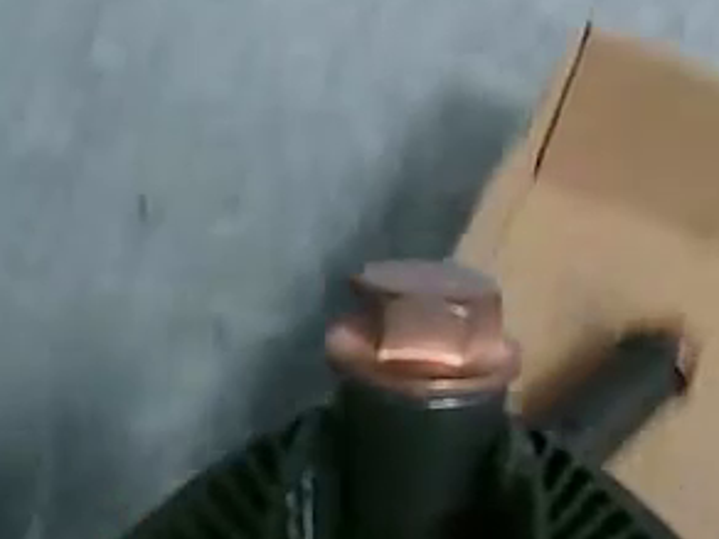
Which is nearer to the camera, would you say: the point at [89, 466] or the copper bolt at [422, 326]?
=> I'd say the copper bolt at [422, 326].
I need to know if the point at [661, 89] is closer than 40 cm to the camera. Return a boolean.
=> true
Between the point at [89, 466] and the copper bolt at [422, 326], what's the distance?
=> Best guess: 13.3 cm.
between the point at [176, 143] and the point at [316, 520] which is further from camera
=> That's the point at [176, 143].
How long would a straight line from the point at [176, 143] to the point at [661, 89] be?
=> Straight line: 12.8 cm.
